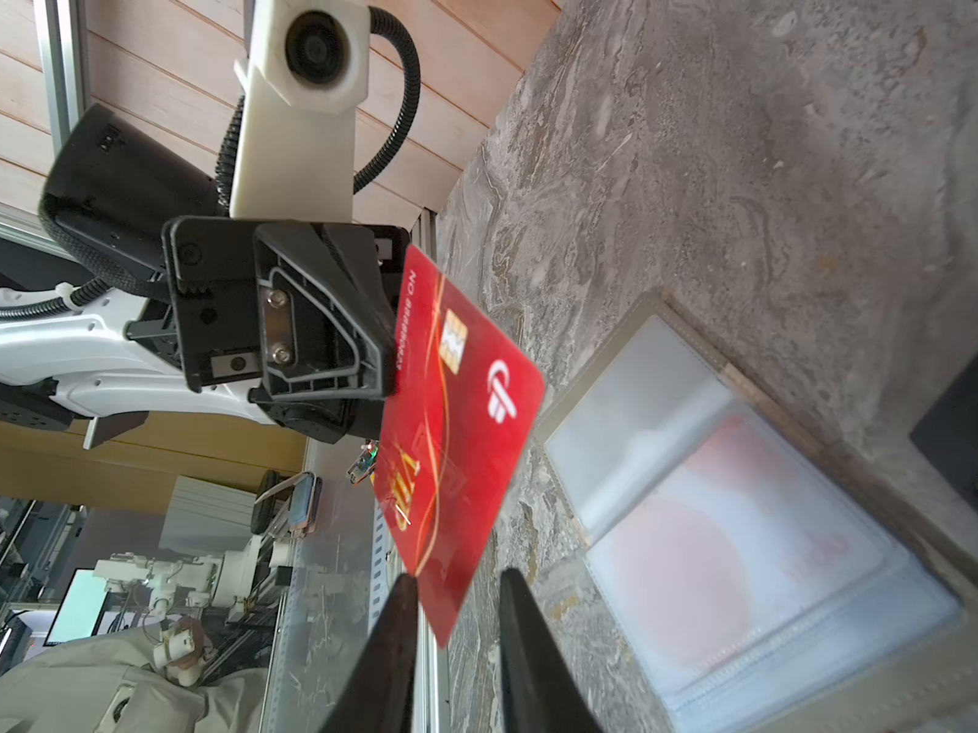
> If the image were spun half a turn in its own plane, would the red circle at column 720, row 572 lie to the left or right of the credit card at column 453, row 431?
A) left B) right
A)
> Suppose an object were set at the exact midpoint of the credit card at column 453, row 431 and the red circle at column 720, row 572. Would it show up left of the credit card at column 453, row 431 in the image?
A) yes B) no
B)
